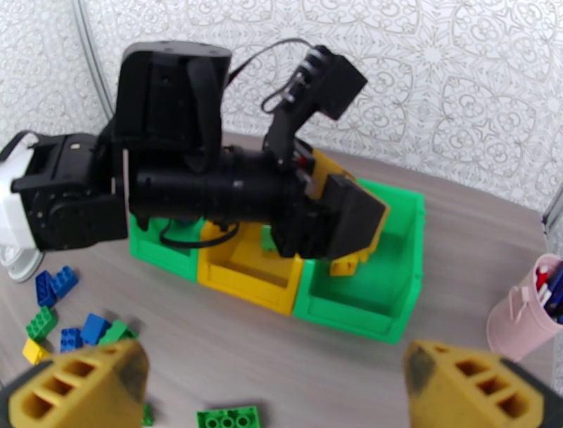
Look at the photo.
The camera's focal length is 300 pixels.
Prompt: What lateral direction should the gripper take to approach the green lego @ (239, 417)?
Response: left

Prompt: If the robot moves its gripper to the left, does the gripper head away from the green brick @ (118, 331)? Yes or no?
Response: no

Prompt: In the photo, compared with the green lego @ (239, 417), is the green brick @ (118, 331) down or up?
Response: up

